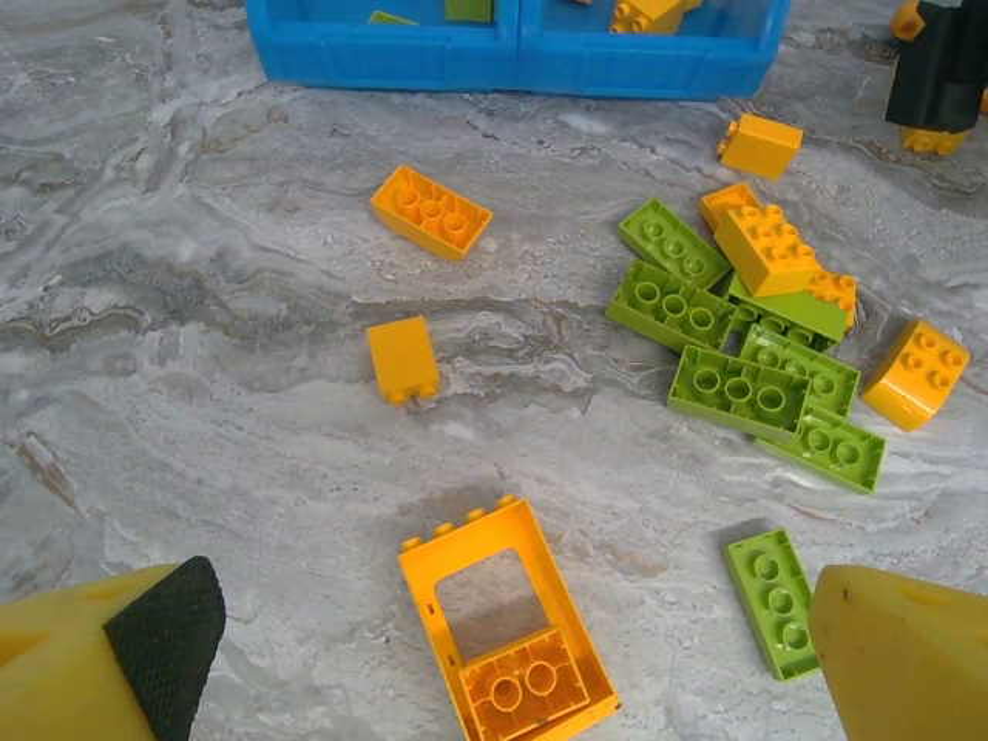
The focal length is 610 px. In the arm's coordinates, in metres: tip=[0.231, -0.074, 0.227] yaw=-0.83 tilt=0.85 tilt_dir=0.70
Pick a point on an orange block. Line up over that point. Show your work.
Orange block: at (917, 377)
Where the gripper would land: (489, 619)
Offset right in the image: about 0.230 m
Offset up in the image: about 0.121 m
Image right, in the arm's axes = (cos(yaw), sin(yaw)) = (cos(-0.83), sin(-0.83)) = (0.675, -0.738)
Image up, in the arm's axes = (-sin(yaw), cos(yaw)) = (0.738, 0.675)
Move = offset right * image right + offset up * image up = 0.230 * (0.675, -0.738) + 0.121 * (0.738, 0.675) = (0.245, -0.088) m
Target = tip + move = (0.231, -0.074) + (0.245, -0.088) = (0.476, -0.162) m
Length of the move = sqrt(0.245^2 + (-0.088)^2) = 0.260 m
Lined up before the move (within 0.02 m)? 0.260 >= 0.02, so no
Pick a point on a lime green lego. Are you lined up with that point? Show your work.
Lime green lego: at (763, 562)
Where the gripper would land: (489, 619)
Offset right in the image: about 0.135 m
Offset up in the image: about 0.026 m
Image right, in the arm's axes = (cos(yaw), sin(yaw)) = (cos(-0.83), sin(-0.83)) = (0.675, -0.738)
Image up, in the arm's axes = (-sin(yaw), cos(yaw)) = (0.738, 0.675)
Move = offset right * image right + offset up * image up = 0.135 * (0.675, -0.738) + 0.026 * (0.738, 0.675) = (0.110, -0.082) m
Target = tip + move = (0.231, -0.074) + (0.110, -0.082) = (0.341, -0.156) m
Length of the move = sqrt(0.110^2 + (-0.082)^2) = 0.137 m
Lined up (within 0.02 m)? 0.137 >= 0.02, so no
